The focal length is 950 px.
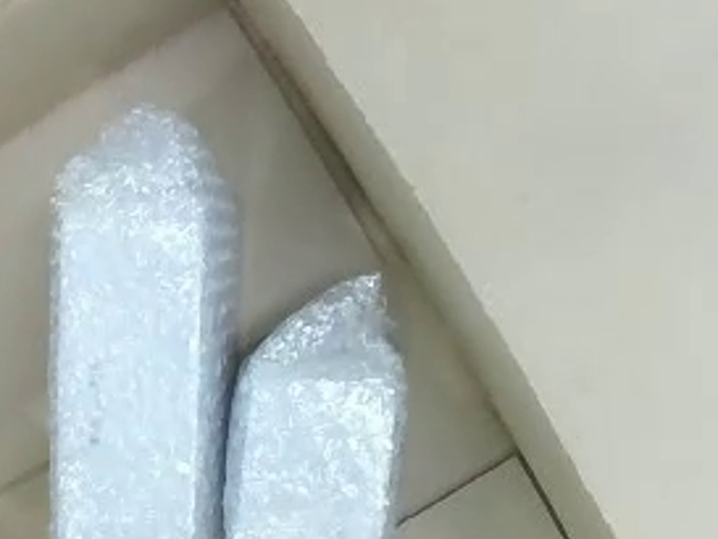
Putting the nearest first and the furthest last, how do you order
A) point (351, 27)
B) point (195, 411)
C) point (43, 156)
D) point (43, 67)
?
point (351, 27)
point (195, 411)
point (43, 67)
point (43, 156)

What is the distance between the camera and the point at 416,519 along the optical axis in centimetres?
37.2

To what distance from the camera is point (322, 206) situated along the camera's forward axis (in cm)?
37.2

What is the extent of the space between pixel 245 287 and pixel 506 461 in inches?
4.91

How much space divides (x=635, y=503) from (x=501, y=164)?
0.356ft

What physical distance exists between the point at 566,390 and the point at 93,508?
15.6 cm

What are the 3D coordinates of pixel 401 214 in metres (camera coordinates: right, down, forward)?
(0.014, -0.018, 0.312)

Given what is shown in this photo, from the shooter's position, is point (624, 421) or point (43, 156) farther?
point (43, 156)

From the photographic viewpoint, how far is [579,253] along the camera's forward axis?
0.897ft

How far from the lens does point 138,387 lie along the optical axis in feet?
0.972

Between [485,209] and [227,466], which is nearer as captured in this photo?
[485,209]

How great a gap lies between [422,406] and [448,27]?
0.524ft

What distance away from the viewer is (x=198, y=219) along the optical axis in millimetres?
297

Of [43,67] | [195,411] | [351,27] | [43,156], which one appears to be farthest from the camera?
[43,156]

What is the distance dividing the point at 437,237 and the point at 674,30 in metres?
0.097

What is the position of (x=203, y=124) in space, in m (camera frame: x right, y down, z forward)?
(-0.060, -0.057, 0.370)

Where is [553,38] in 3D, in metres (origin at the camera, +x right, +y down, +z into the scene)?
(0.058, -0.068, 0.272)

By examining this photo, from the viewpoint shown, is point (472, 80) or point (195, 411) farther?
point (195, 411)

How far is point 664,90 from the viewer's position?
0.272m

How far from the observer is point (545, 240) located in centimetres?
27.3

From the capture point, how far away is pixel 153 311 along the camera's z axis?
0.971 ft

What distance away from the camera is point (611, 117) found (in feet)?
0.895

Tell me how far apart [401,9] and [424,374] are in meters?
0.155
